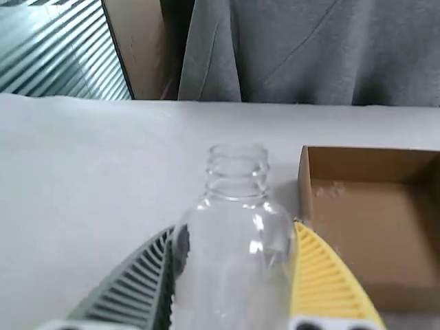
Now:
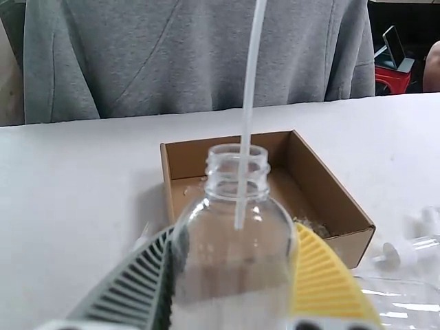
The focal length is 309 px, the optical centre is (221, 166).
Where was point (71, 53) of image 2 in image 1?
[228, 40]
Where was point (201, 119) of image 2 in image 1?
[339, 113]
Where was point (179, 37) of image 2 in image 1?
[335, 27]
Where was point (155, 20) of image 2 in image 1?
[314, 10]
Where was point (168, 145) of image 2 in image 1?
[310, 147]
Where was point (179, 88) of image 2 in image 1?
[323, 78]
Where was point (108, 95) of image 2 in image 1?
[252, 79]
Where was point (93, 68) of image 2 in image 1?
[244, 54]
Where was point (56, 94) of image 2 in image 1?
[208, 76]
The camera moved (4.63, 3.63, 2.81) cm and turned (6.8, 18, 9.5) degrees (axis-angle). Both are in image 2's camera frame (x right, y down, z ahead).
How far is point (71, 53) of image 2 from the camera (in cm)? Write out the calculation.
Same point in image 1: (228, 40)
Lens distortion: small
With the camera's turn undone = (228, 40) rotated by (-6.8, -18, -9.5) degrees = (112, 84)
Parallax in x = 112 - 71 = 41 px
Pixels from centre = 112 - 221 = -109 px
Depth = (focal length × move right - pixels from centre × move ahead) / parallax = (309 × 4.63 - (-109) × 2.81) / 41 = (1430.67 - (-306.29)) / 41 = 1736.96 / 41 = 42.4 cm
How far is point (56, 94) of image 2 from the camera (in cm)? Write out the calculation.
Same point in image 1: (208, 76)
Lens distortion: small
With the camera's turn undone = (208, 76) rotated by (-6.8, -18, -9.5) degrees = (95, 122)
Parallax in x = 95 - 56 = 39 px
Pixels from centre = 95 - 221 = -126 px
Depth = (focal length × move right - pixels from centre × move ahead) / parallax = (309 × 4.63 - (-126) × 2.81) / 39 = (1430.67 - (-354.06)) / 39 = 1784.73 / 39 = 45.8 cm
